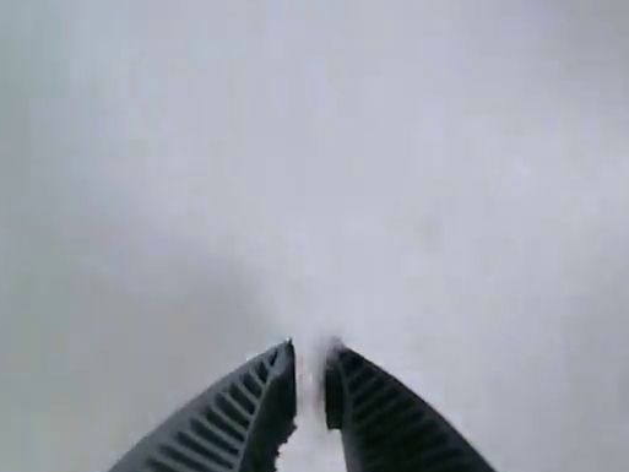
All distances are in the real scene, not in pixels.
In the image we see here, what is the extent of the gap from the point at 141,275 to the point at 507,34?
0.422ft

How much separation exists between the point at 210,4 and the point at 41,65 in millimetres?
54

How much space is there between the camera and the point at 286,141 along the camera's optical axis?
16.5 centimetres

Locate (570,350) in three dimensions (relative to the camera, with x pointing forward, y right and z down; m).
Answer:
(0.154, 0.072, 0.032)

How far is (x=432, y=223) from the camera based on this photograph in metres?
0.160

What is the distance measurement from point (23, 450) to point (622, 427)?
16.7 cm

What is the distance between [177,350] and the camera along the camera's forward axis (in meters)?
0.158

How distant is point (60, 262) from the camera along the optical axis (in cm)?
16.2

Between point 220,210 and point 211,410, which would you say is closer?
point 211,410

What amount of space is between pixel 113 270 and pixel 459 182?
10.4 cm

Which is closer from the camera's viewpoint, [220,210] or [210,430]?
[210,430]

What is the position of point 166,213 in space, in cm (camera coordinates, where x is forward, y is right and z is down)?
(16.3, -4.3, -0.6)

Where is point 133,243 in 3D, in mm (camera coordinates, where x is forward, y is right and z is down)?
(162, -53, 2)

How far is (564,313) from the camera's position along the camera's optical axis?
15.6 cm

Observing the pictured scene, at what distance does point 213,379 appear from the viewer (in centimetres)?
15.8

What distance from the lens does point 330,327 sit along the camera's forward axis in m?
0.157

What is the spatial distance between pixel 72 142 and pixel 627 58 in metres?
0.166

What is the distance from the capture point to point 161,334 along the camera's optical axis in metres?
0.158

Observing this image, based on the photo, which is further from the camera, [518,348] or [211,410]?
[518,348]

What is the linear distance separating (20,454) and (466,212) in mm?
144

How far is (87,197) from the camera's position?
16.5 cm
